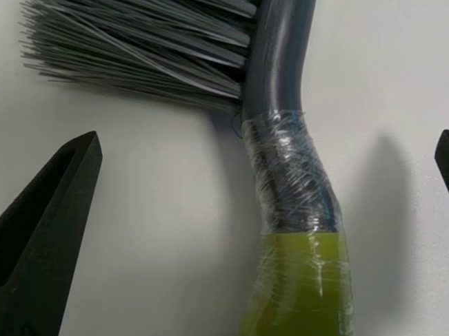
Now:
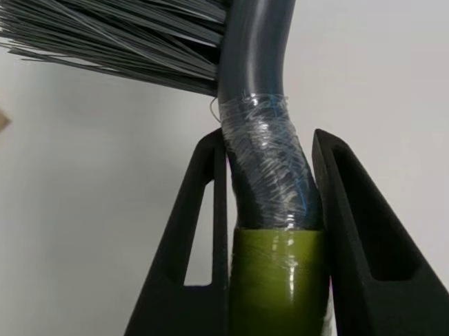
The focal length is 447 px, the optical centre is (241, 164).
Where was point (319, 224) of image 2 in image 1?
on the gripper
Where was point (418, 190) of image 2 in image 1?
hidden
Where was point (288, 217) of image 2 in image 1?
moved
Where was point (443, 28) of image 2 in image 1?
out of view
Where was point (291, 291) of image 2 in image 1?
moved
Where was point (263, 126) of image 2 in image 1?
moved
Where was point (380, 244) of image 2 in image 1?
on the gripper
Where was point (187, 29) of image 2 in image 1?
moved
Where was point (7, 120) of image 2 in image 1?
out of view
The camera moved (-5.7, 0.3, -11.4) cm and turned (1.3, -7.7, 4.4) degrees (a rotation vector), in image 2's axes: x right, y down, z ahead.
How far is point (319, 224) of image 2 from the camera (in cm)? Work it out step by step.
Match in image 1: it moves with the camera, so can't triangulate
Depth by eye ≈ 9.4 cm
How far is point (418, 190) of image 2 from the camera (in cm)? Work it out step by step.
Match in image 1: hidden, so can't triangulate
Depth by eye ≈ 24.5 cm
